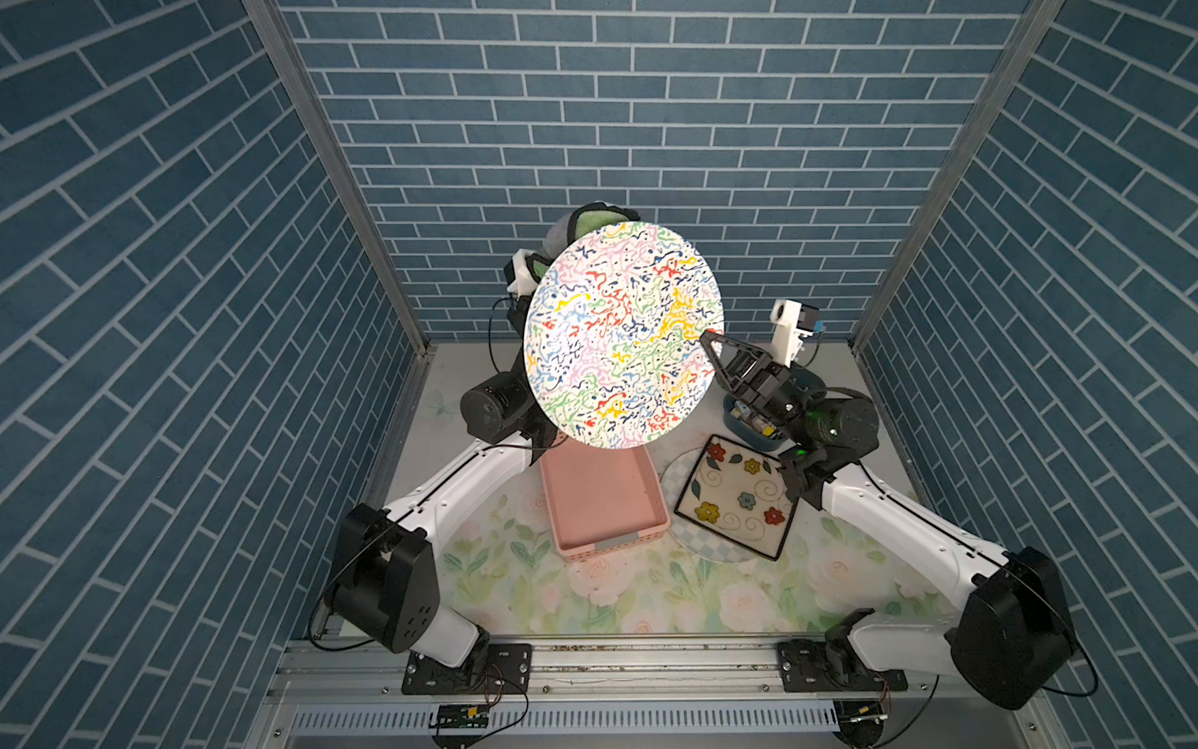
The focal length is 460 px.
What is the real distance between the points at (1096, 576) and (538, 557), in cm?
86.0
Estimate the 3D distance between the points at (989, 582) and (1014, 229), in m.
0.659
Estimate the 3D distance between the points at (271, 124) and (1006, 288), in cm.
126.0
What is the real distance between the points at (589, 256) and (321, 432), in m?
0.691
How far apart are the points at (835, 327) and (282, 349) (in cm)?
123.6
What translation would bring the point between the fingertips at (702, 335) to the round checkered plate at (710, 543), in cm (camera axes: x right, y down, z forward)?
6.9, 36.9, 31.6
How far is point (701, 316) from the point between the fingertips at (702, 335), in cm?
2.5
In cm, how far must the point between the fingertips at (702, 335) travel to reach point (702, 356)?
2.6
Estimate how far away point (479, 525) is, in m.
0.903
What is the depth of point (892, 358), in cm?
113.0
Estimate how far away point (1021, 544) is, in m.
0.768
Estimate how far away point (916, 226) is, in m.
0.988
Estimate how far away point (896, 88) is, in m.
0.808
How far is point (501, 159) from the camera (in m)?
0.897
